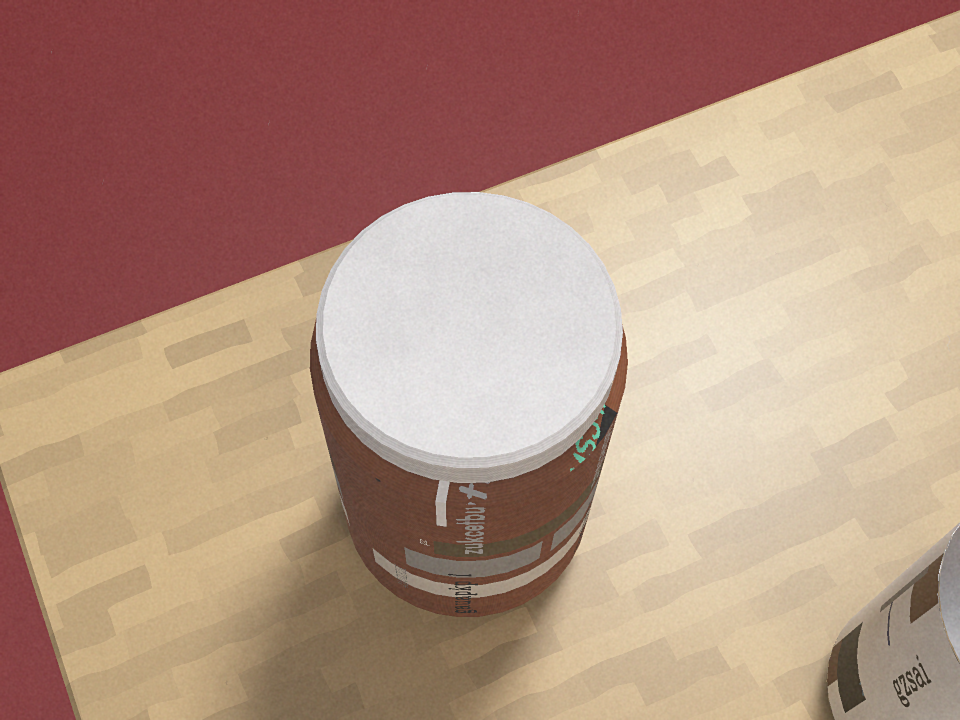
**What is the Euclidean distance between the jar @ (468, 396) and the spot at pixel (588, 33)?
[A] 1336 cm [B] 618 cm [C] 286 cm [D] 132 cm**
[D]

**What's the camera's distance to the spot at pixel (572, 355)?
[A] 33 cm [B] 52 cm [C] 82 cm**
[A]

**How far is the jar @ (468, 396) from where the picture was taken?
[A] 61 cm [B] 213 cm [C] 33 cm [D] 114 cm**
[C]

**Compute the depth of the spot at pixel (229, 437) in camera coordinates.
[A] 105 cm [B] 230 cm [C] 48 cm**
[C]

**does the spot at pixel (446, 77) exceed 72 cm in distance from the camera
[A] No [B] Yes**
[B]

**How much farther away does the spot at pixel (588, 33) sit than the spot at pixel (322, 343)?
[A] 76 cm [B] 125 cm**
[B]

